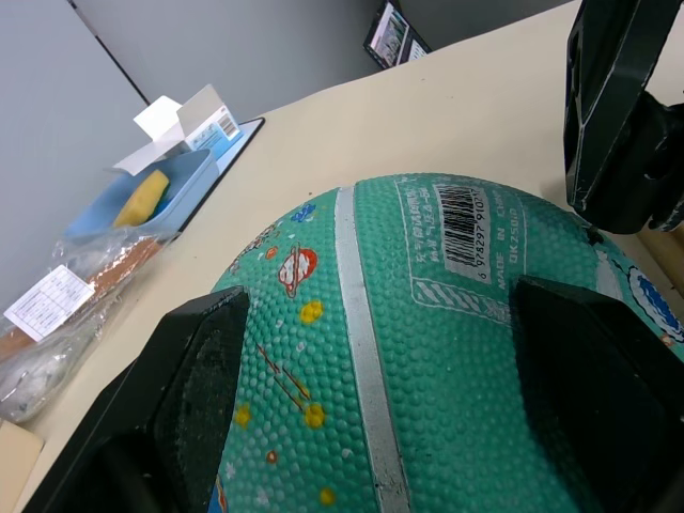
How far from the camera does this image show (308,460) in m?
0.08

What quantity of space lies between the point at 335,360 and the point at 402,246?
3.3cm

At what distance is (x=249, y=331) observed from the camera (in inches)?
3.92

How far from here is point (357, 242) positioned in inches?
4.14

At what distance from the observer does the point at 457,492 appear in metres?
0.07

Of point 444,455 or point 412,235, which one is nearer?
point 444,455

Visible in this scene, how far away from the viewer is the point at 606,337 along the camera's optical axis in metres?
0.07

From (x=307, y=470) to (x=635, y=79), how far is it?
10.3cm

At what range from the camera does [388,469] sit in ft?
0.24

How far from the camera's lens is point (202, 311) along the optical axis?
0.08 meters

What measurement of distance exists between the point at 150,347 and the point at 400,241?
0.06 meters

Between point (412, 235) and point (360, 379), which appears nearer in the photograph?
point (360, 379)

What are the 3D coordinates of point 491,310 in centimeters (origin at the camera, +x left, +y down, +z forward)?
(-3.3, 1.2, 9.3)

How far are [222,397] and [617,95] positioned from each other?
0.10 metres

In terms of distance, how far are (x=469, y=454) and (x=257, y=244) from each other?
0.08m

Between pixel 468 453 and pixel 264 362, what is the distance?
0.05 meters

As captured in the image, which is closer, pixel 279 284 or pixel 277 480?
pixel 277 480

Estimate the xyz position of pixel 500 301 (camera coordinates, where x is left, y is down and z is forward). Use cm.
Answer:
(-3.5, 1.0, 9.5)

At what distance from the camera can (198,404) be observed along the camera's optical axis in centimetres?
7.0

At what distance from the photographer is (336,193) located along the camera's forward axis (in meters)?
0.13

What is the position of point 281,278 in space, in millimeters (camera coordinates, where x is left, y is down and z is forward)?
(16, 5, 106)
